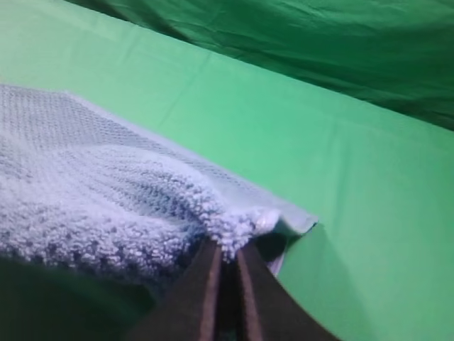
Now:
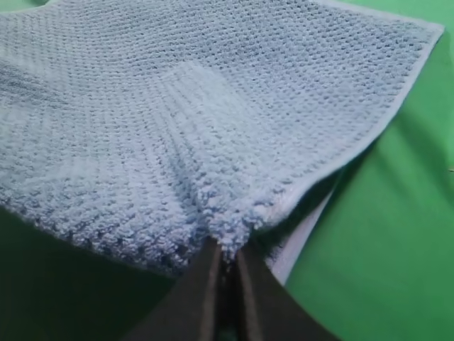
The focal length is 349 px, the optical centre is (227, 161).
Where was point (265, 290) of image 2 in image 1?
on the gripper
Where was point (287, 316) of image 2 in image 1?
on the gripper
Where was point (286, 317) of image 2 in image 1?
on the gripper
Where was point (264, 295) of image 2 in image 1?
on the gripper
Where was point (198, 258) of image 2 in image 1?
on the gripper
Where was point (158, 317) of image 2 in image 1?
on the gripper
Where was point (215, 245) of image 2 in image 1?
on the gripper
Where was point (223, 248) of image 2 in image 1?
on the gripper
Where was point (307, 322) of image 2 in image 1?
on the gripper
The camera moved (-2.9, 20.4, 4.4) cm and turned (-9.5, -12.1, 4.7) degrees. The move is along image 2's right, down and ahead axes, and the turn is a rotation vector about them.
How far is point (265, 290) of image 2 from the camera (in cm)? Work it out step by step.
Same point in image 1: it moves with the camera, so can't triangulate
Depth ~ 8.3 cm
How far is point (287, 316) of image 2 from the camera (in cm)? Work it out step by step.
Same point in image 1: it moves with the camera, so can't triangulate
Depth ~ 7.3 cm
